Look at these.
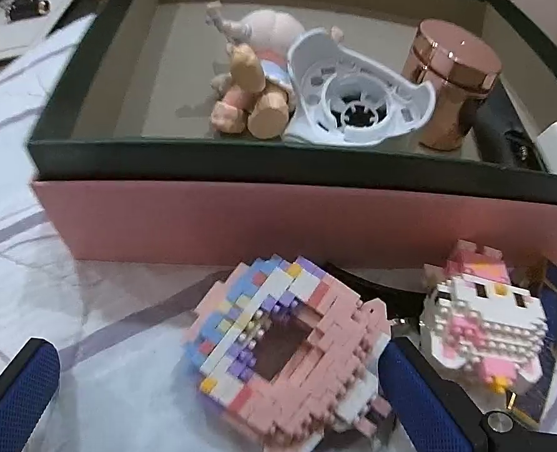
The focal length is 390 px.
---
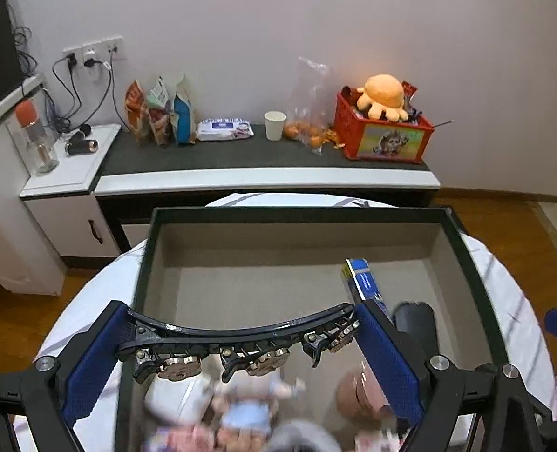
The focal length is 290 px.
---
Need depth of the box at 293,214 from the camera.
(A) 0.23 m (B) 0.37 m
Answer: (A)
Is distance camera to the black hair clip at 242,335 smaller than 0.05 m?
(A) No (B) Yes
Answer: (A)
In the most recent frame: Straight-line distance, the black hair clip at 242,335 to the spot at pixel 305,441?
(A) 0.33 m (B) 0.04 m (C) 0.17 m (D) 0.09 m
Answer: (D)
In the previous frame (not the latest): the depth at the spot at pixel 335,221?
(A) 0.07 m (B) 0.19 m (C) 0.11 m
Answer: (C)
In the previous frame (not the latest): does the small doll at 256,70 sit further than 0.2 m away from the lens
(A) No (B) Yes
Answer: (A)
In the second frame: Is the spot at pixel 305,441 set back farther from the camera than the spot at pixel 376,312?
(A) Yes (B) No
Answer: (A)
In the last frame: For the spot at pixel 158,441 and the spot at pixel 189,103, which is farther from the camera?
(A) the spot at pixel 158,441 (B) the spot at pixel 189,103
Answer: (B)
